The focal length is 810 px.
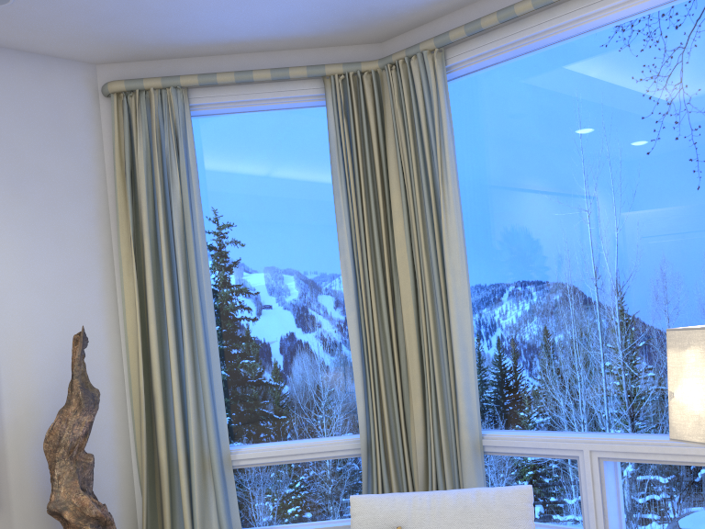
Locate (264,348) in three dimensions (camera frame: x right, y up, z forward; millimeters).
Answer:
(-383, -368, 3542)

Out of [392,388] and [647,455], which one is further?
[392,388]

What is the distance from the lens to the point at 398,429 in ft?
11.2

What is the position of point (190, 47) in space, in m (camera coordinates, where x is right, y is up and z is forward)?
(-0.67, 0.89, 3.45)

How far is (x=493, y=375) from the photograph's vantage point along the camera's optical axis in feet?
10.7

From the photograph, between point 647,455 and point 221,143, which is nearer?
point 647,455

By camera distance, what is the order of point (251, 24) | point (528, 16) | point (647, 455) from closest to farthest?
1. point (647, 455)
2. point (528, 16)
3. point (251, 24)

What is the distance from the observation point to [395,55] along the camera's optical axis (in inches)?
134

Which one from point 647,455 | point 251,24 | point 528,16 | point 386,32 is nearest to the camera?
point 647,455

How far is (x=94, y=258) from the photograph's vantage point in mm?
3425

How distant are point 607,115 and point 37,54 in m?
2.24

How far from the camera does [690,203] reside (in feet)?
8.86

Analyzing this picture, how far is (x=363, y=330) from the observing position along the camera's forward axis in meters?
3.45

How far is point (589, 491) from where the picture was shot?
2.86 metres

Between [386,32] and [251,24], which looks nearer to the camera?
[251,24]

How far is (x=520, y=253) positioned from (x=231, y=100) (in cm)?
138

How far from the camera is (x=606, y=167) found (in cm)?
292

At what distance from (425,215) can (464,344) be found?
0.56 meters

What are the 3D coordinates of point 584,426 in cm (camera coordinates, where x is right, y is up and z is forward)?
(86, -60, 297)

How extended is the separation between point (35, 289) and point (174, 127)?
2.88 feet

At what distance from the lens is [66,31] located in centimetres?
318

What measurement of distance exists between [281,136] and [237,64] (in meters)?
0.35

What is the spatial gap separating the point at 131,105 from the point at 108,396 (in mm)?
1220
